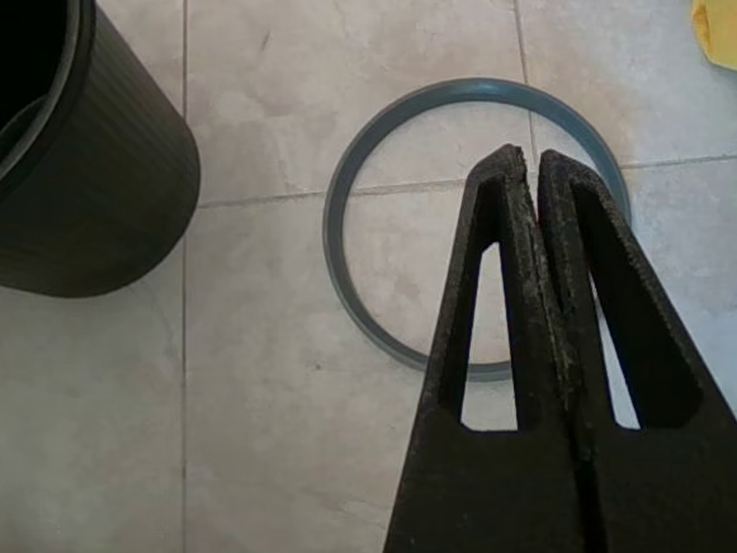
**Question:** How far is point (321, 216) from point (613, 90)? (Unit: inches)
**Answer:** 10.7in

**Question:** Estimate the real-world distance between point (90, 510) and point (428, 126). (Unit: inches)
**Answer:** 16.0in

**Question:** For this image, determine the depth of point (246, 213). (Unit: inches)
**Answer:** 27.8in

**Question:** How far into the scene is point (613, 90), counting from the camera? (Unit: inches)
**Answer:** 26.7in

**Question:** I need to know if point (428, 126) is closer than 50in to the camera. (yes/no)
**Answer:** yes

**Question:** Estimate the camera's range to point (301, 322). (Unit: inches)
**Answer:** 26.8in

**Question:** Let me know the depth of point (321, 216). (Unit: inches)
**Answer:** 27.4in

